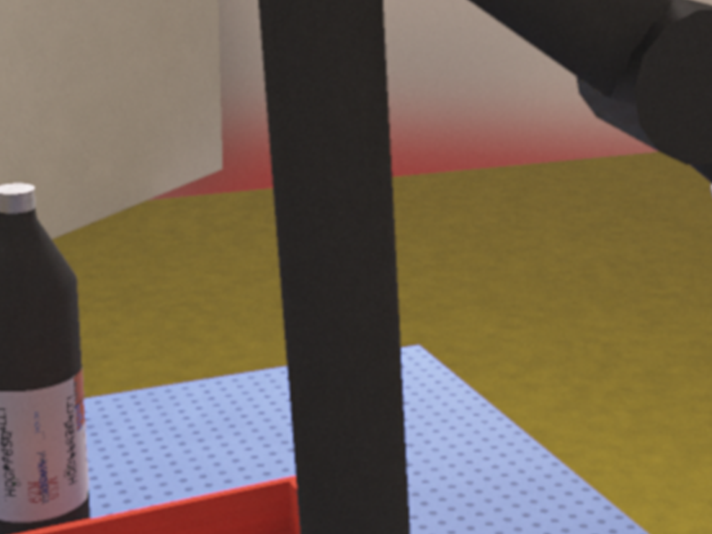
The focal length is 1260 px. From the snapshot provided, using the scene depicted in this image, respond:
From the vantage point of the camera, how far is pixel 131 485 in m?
1.216

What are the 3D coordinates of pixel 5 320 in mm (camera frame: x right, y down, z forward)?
(-273, 41, 1020)

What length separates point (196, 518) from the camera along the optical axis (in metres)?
1.060

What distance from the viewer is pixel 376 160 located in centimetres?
61.0

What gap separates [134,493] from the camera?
3.940 feet

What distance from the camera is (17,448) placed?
1.055m

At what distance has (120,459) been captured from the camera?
1267 millimetres

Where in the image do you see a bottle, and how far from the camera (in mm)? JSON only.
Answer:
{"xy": [25, 376], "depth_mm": 1036}

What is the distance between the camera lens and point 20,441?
1.053 metres

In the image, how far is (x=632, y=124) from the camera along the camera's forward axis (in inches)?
24.36
